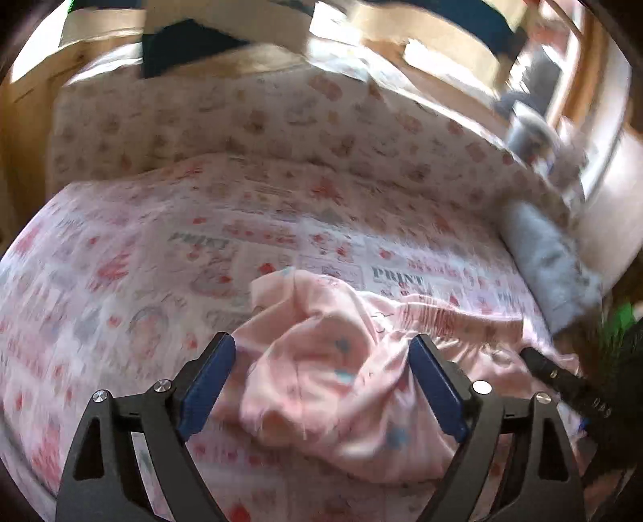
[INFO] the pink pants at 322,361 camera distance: 11 cm
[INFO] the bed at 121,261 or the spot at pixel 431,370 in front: The spot at pixel 431,370
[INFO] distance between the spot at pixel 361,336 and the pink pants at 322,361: 2 cm
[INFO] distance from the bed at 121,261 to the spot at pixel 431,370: 22 cm
